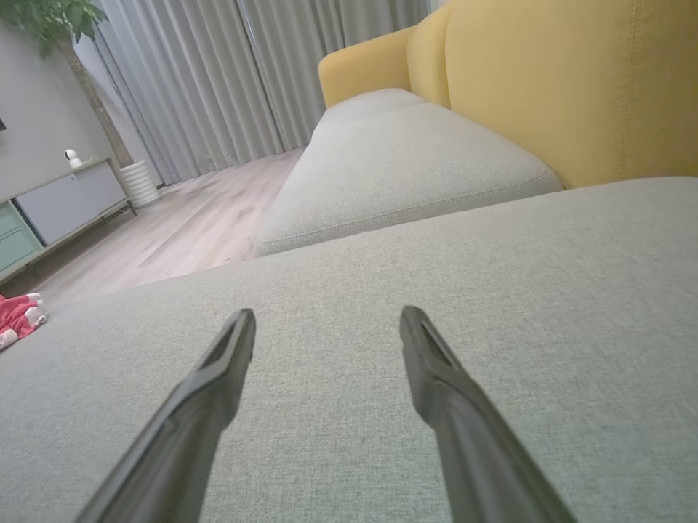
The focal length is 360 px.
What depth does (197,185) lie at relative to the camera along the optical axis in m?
3.359

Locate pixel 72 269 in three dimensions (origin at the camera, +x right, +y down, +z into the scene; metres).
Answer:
(-1.678, 0.041, 2.037)

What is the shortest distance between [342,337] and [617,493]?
0.176 m

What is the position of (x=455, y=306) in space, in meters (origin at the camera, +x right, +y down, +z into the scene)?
(0.080, 0.034, 0.276)

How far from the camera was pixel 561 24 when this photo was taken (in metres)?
0.580

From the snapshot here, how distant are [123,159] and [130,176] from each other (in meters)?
0.237

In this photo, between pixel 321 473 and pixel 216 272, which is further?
pixel 216 272

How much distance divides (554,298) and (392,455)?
0.163 m

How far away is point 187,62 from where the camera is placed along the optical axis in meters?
3.377

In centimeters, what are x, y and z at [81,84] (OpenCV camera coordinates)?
(-214.8, -142.9, 277.9)

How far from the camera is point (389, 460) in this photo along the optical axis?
0.601 feet

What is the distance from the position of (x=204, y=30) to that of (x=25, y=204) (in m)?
2.266

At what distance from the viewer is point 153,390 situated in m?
0.268

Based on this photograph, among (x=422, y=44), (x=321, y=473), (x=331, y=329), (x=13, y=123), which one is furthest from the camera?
(x=13, y=123)

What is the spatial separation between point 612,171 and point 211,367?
2.106 feet

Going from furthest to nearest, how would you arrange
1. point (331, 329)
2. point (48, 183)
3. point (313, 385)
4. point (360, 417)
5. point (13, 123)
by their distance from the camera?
point (13, 123) > point (48, 183) > point (331, 329) > point (313, 385) > point (360, 417)

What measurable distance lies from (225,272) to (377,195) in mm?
309

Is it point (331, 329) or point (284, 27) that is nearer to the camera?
point (331, 329)

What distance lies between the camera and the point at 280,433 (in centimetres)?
21.0

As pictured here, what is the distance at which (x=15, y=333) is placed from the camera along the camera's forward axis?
44.7 centimetres

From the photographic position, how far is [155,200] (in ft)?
10.514

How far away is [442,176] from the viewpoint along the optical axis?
643mm

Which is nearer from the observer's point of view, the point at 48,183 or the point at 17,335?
the point at 17,335
